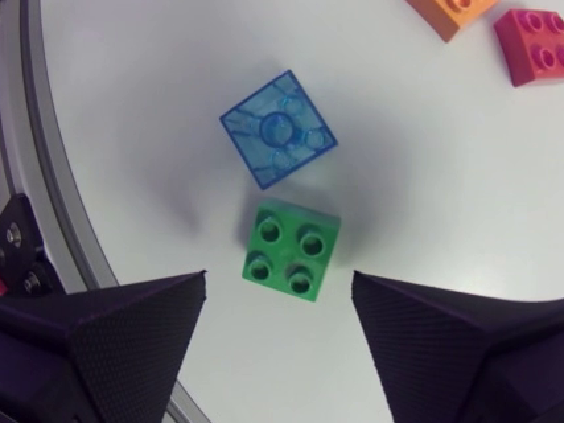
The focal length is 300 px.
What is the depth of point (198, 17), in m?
0.12
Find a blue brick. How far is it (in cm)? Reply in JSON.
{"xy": [278, 128], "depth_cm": 10.3}
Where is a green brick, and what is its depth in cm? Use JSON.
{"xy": [293, 249], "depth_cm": 11.0}
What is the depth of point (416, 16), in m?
0.10
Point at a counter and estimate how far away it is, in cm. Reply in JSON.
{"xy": [468, 217], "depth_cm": 11.2}
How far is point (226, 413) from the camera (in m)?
0.16
